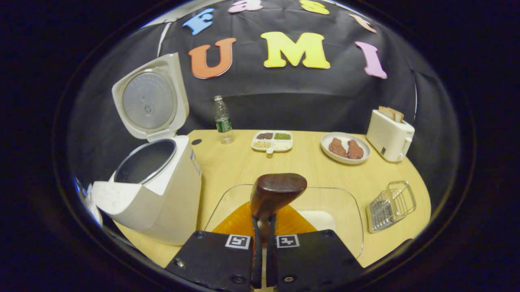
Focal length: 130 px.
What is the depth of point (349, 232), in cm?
16.5
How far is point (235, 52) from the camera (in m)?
0.532
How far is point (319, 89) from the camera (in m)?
0.569
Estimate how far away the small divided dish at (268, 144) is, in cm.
52.6
